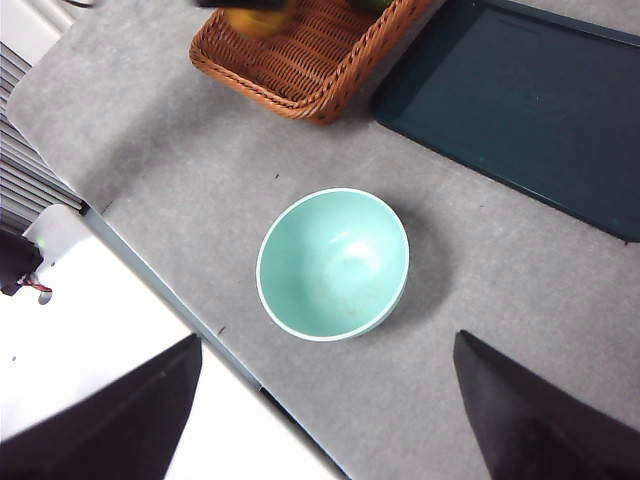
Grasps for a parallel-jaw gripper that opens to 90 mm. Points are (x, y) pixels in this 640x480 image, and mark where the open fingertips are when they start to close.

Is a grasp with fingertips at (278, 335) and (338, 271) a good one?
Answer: Yes

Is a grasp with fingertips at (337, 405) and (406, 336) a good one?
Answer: No

